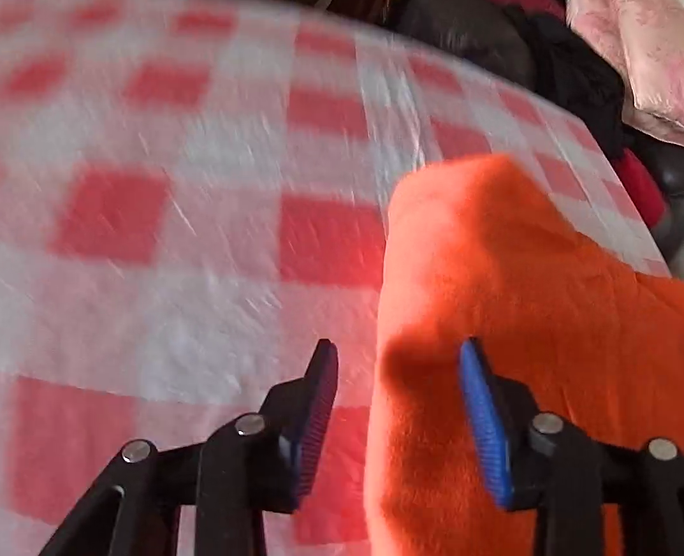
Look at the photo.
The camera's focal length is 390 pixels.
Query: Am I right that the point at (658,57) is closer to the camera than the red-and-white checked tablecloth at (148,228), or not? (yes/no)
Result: No.
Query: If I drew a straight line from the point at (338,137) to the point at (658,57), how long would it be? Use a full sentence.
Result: The Euclidean distance from the point at (338,137) to the point at (658,57) measures 79.3 centimetres.
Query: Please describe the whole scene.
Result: A black gripper with blue pads on its fingers is positioned above a table covered with a shiny red-and-white checked cloth. A piece of bright orange fabric lies on the right side of the table. Beyond the table's edge, dark items and a pale pink floral fabric are visible.
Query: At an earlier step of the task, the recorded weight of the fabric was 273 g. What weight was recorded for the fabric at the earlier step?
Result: 273 g
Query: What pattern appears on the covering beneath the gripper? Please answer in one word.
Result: Checked
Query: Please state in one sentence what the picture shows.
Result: The picture shows a two-fingered gripper over the edge of an orange piece of fabric lying on a red-and-white checked table covering.
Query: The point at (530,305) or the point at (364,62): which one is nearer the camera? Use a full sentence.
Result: Of the point at (530,305) and the point at (364,62), the camera is closer to the point at (530,305).
